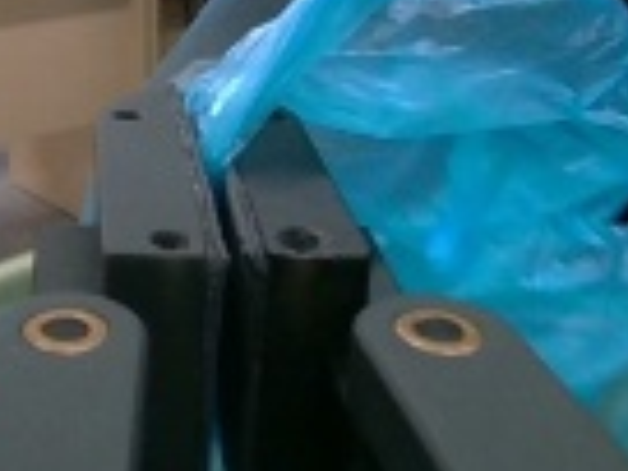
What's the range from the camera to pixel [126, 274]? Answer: Close to 81 mm.
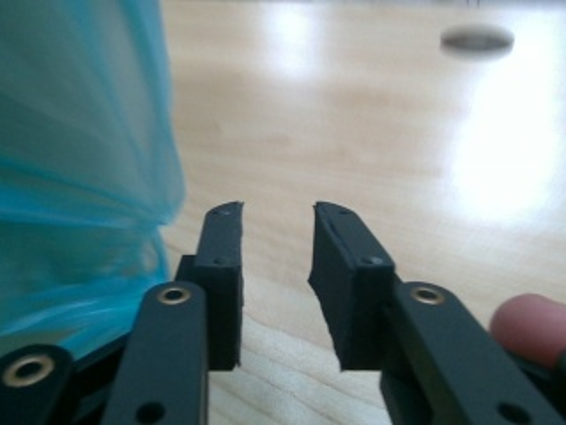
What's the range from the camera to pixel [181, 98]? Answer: Close to 285 mm.
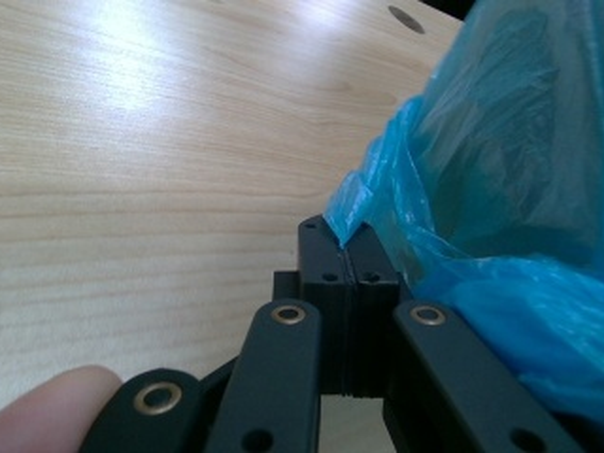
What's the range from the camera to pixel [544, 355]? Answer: Close to 64 mm.
